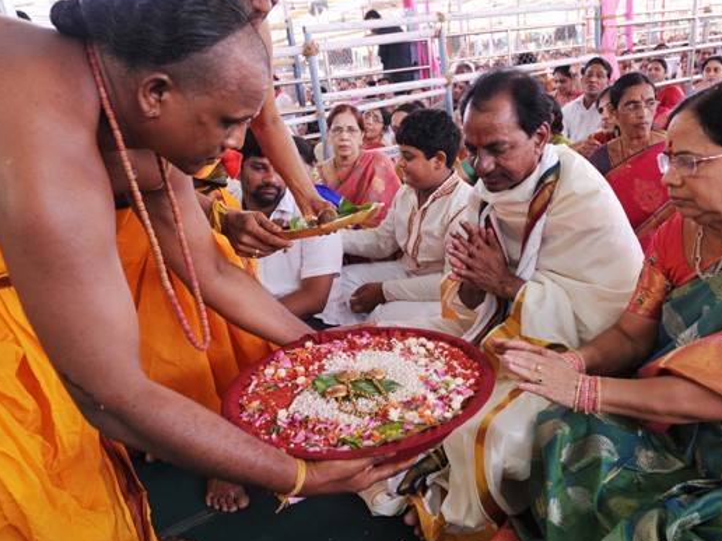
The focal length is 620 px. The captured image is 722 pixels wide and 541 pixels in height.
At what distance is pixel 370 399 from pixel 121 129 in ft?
2.87

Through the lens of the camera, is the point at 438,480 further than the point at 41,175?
Yes

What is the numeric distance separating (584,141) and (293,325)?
3551 millimetres

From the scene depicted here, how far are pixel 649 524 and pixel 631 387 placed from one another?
1.18 feet

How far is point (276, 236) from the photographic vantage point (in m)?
2.17

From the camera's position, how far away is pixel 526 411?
192cm

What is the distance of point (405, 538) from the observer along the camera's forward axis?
211 cm

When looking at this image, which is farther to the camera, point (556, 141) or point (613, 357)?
point (556, 141)

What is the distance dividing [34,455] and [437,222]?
2147 millimetres

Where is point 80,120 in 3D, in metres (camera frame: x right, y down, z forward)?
(-0.52, -0.28, 1.21)

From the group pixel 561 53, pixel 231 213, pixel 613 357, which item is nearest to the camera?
pixel 613 357

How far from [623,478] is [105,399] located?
131 cm

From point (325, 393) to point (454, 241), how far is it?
0.94 meters

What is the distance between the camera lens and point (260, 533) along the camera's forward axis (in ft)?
7.45

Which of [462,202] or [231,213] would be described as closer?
[231,213]

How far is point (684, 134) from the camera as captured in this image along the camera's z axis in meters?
1.65

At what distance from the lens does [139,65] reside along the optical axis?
3.92 ft

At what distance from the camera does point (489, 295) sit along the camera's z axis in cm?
231

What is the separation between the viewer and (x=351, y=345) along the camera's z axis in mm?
1953

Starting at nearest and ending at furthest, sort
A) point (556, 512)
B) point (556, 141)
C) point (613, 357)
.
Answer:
point (556, 512)
point (613, 357)
point (556, 141)

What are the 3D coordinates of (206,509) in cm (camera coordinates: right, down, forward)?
(-60, 93, 245)

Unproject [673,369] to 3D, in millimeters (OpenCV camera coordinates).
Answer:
(823, 262, 1571)

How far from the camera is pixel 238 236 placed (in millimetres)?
2292
